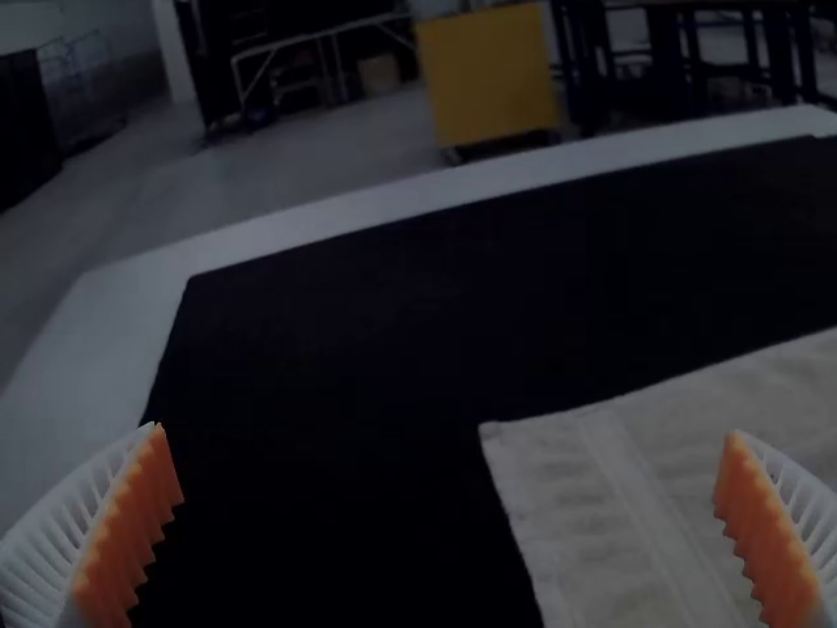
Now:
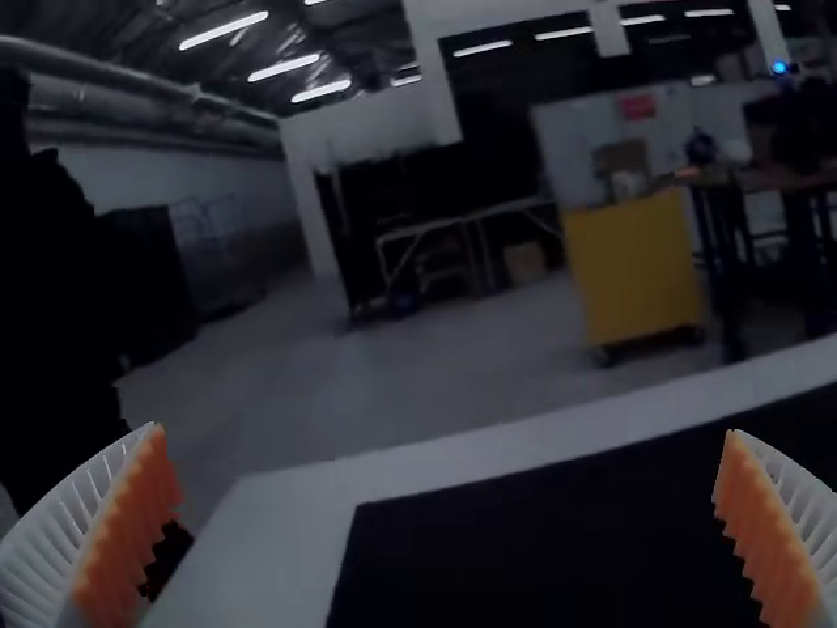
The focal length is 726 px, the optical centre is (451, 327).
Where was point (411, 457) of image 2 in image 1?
[247, 230]
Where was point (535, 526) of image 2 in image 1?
[368, 278]
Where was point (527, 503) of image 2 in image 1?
[361, 258]
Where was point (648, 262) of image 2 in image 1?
[503, 68]
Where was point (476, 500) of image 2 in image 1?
[309, 259]
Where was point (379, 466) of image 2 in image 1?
[216, 241]
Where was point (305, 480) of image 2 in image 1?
[143, 264]
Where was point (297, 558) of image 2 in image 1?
[129, 334]
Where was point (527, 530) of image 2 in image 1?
[360, 282]
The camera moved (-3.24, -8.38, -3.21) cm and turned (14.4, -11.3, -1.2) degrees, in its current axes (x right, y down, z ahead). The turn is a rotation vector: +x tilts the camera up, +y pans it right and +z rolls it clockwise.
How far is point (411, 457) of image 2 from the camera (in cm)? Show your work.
Match in image 1: (247, 230)
Lens distortion: too large to triangulate
Estimated depth ≈ 112.9 cm
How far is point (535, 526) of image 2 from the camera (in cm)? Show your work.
Match in image 1: (368, 278)
Lens distortion: too large to triangulate
Estimated depth ≈ 78.1 cm
